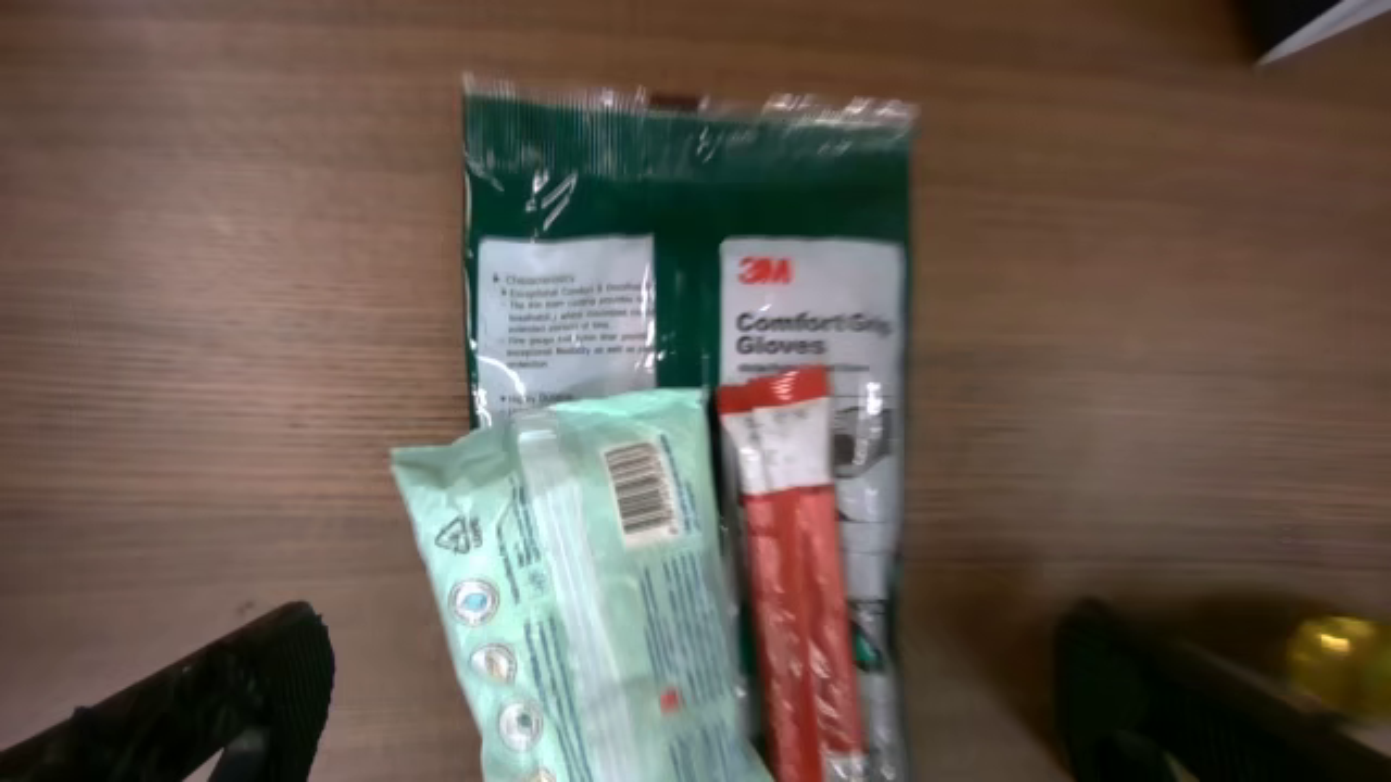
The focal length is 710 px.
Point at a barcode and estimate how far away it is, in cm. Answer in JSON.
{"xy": [640, 478], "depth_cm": 18.9}
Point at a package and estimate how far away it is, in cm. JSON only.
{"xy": [774, 411], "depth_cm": 20.6}
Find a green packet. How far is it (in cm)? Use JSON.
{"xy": [561, 502], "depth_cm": 18.4}
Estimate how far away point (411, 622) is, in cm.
21.2
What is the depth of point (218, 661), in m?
0.07
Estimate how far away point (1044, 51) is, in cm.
23.9
